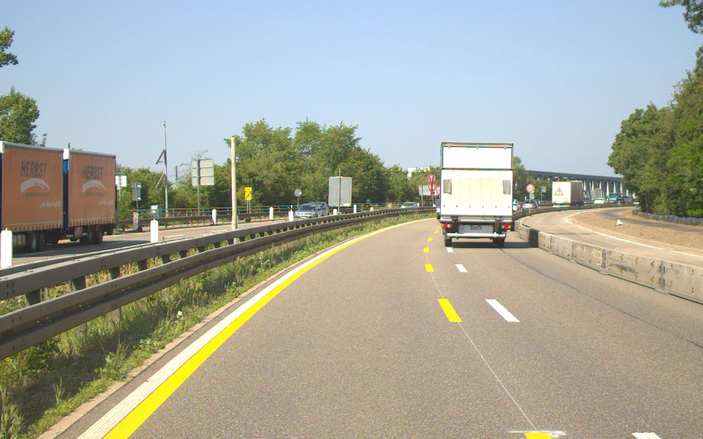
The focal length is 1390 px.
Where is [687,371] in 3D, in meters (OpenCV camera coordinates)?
(3.11, 1.40, 12.84)

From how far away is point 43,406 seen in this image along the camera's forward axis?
10.2 metres

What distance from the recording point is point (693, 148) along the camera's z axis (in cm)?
7418

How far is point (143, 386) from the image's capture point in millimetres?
11549

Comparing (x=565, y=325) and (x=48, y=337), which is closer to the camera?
(x=48, y=337)

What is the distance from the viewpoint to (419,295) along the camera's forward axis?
23.1 metres

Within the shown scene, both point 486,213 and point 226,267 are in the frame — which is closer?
point 226,267

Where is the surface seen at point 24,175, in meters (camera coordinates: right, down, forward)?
(-11.71, -1.57, 49.76)

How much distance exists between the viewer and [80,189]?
57.3 m

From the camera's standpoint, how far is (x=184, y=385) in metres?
11.7

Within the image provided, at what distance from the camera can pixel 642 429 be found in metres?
9.50

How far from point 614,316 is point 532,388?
7.69 m

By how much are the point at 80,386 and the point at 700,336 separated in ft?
25.7

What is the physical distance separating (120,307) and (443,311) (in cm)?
691

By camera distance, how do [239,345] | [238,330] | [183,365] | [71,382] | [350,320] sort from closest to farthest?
[71,382] < [183,365] < [239,345] < [238,330] < [350,320]

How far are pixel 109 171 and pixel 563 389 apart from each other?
51829mm

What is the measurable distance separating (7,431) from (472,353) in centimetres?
642

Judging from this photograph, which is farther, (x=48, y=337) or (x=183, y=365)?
(x=183, y=365)

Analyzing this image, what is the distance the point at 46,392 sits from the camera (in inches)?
426

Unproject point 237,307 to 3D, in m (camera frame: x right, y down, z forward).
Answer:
(-1.65, 1.28, 20.17)

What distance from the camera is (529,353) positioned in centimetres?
1436

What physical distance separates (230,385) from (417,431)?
2.77 metres

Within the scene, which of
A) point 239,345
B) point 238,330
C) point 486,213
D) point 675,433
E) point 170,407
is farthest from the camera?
point 486,213
